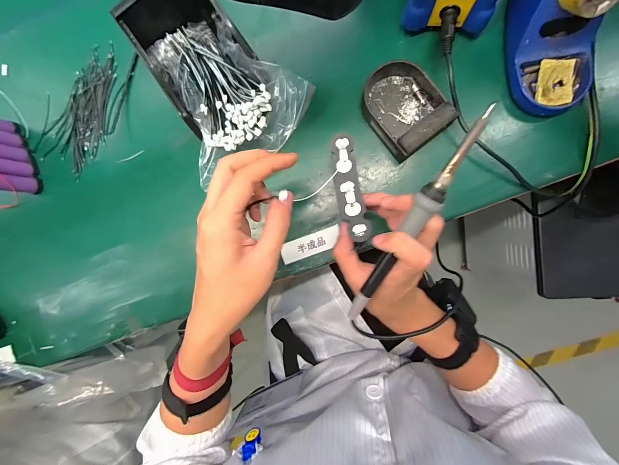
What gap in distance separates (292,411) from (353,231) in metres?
0.248

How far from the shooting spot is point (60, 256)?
41.9cm

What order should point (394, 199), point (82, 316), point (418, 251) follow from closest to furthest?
point (418, 251), point (394, 199), point (82, 316)

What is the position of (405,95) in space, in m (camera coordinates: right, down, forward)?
(0.116, -0.165, 0.353)

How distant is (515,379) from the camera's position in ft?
1.127

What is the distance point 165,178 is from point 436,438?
1.399 feet

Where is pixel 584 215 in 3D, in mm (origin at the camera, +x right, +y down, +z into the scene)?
(573, -36, 610)

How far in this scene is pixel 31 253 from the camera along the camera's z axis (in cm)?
42.9

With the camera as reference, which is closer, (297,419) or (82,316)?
(297,419)

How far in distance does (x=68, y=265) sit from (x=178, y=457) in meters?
0.303

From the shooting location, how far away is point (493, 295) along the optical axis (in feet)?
4.949

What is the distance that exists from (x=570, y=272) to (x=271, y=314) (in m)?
0.648

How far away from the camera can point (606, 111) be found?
1.153 ft

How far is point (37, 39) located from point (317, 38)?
0.464m

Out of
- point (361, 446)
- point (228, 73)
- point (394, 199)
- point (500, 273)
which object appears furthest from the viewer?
point (500, 273)

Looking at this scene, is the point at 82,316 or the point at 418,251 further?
the point at 82,316

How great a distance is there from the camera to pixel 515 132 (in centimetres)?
35.2

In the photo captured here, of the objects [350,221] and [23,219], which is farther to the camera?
[23,219]

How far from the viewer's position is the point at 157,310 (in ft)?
1.317

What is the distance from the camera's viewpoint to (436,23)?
0.336 meters

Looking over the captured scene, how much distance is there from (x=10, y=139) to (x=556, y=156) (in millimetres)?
700

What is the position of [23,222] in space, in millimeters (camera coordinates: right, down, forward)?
(-417, -15, 427)

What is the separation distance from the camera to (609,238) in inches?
23.90
